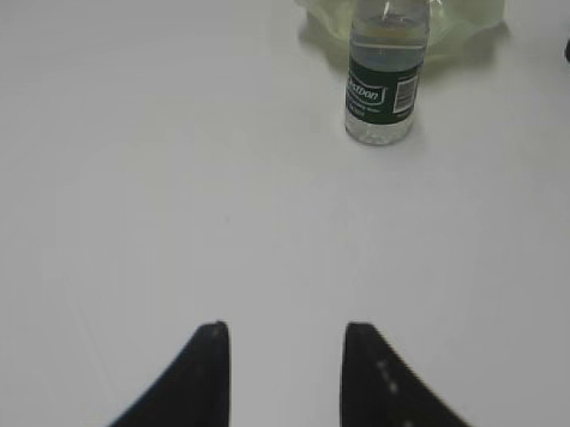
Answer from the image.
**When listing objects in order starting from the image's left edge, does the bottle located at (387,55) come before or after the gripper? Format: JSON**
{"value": "after"}

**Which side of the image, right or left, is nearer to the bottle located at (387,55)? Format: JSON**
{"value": "right"}

